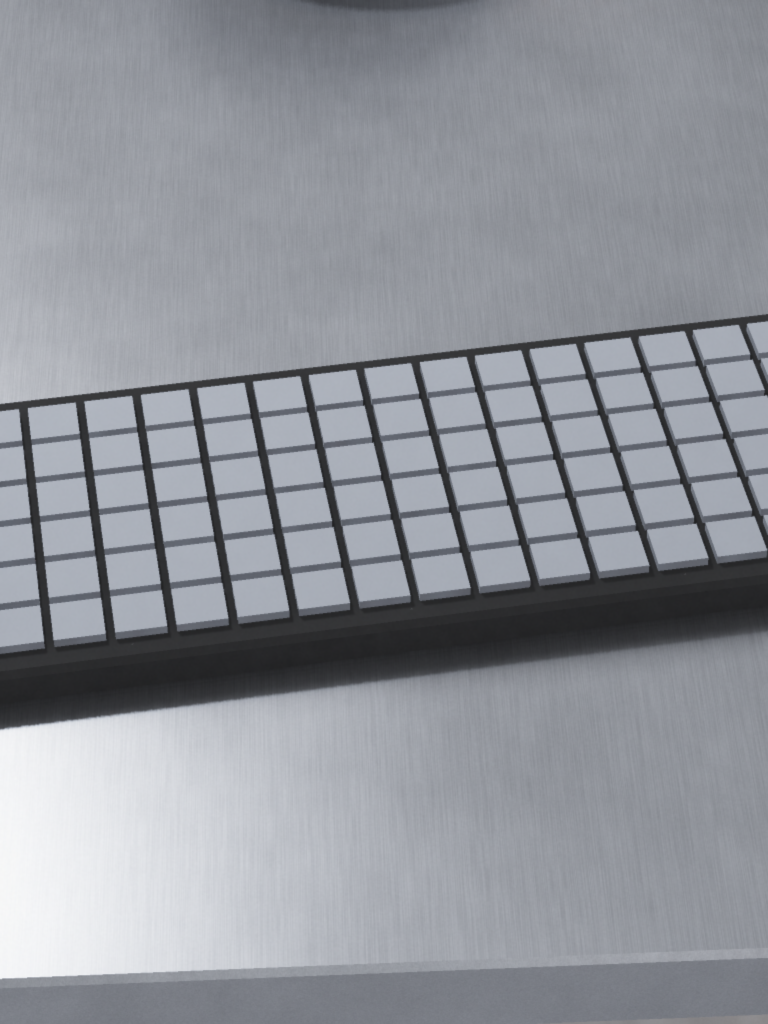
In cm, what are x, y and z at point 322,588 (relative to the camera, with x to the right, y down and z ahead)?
(-1.9, 2.4, 91.4)

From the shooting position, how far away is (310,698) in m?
0.902

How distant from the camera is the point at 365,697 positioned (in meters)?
0.902

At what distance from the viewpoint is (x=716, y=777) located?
0.875 m

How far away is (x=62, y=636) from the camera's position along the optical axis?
2.953 ft

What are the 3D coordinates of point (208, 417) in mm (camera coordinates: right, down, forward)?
(-58, -31, 975)

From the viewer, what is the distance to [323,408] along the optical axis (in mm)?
980

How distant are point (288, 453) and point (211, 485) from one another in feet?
0.091

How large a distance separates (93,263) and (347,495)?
0.572ft

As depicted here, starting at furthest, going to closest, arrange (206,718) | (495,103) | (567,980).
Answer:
1. (495,103)
2. (206,718)
3. (567,980)

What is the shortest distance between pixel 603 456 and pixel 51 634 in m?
0.190

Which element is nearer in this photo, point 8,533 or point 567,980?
point 567,980

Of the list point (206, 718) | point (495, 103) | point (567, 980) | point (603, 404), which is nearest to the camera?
point (567, 980)

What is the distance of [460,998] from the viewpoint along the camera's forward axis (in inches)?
32.88

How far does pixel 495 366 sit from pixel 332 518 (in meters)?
0.090

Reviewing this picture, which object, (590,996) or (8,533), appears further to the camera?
(8,533)

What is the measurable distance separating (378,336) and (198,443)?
3.70 inches

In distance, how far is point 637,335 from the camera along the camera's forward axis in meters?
1.007

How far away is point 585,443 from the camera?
962 mm

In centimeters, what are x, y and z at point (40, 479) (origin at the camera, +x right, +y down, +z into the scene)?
(-11.2, -1.1, 95.5)

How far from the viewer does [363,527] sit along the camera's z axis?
0.934 meters

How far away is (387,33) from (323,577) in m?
0.332
